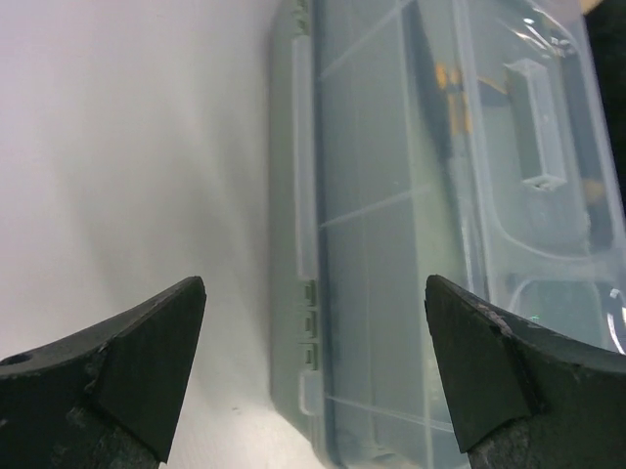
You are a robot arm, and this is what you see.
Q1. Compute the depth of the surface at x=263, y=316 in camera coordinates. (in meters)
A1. That's 0.338m.

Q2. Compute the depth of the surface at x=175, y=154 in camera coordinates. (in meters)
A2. That's 0.331m.

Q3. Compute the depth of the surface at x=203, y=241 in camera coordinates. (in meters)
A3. That's 0.327m.

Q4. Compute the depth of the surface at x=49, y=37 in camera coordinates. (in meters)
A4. That's 0.300m.

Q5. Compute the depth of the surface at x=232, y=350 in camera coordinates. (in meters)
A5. That's 0.320m.

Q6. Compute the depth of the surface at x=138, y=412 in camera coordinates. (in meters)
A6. That's 0.093m.

